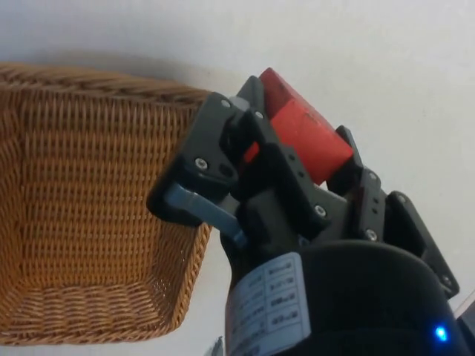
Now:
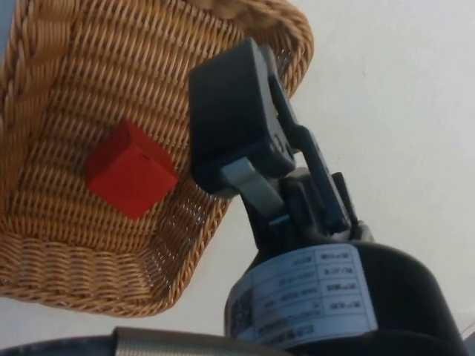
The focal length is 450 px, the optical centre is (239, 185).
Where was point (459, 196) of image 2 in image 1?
[460, 171]
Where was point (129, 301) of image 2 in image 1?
[141, 328]
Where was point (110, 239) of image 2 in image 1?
[116, 275]
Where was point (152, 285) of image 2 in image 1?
[159, 309]
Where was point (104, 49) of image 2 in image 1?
[54, 146]
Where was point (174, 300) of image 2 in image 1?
[178, 322]
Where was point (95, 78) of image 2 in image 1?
[55, 169]
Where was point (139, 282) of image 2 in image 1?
[148, 308]
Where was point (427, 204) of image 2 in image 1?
[425, 185]
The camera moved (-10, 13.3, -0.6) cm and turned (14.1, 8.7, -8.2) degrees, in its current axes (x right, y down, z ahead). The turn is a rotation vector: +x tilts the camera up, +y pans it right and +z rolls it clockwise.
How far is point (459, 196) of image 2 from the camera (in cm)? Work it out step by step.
Same point in image 1: (460, 171)
Lens distortion: small
Without the rotation = (460, 171) rotated by (-14.1, -8.7, 8.2) degrees = (378, 307)
Parallax in y = 307 − 196 = 111 px
Pixels from centre = 307 − 185 = 122 px
Depth = (focal length × move down − pixels from centre × move ahead) / parallax = (450 × 13.3 − 122 × (-0.6)) / 111 = (5985 − (-73.2)) / 111 = 6058.2 / 111 = 54.6 cm
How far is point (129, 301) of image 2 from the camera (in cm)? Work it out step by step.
Same point in image 1: (141, 328)
Lens distortion: small
Without the rotation = (141, 328) rotated by (-14.1, -8.7, 8.2) degrees = (17, 451)
Parallax in y = 451 − 301 = 150 px
Pixels from centre = 451 − 185 = 266 px
Depth = (focal length × move down − pixels from centre × move ahead) / parallax = (450 × 13.3 − 266 × (-0.6)) / 150 = (5985 − (-159.6)) / 150 = 6144.6 / 150 = 41.0 cm
